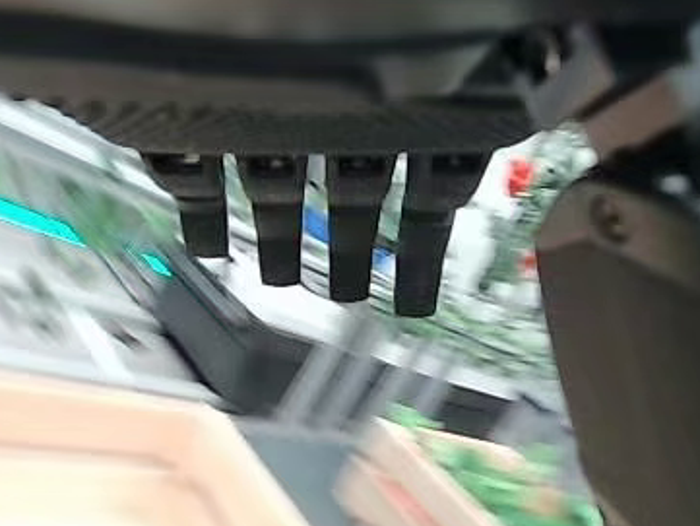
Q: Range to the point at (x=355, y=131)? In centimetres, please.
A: ~7.7 centimetres
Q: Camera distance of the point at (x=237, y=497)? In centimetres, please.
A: ~49.4 centimetres
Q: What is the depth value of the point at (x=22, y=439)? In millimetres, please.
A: ~413 millimetres
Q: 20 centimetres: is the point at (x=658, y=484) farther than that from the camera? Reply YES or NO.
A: NO
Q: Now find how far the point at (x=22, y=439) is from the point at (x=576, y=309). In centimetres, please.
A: ~44.9 centimetres
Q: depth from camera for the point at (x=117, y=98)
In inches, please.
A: ~2.7 inches
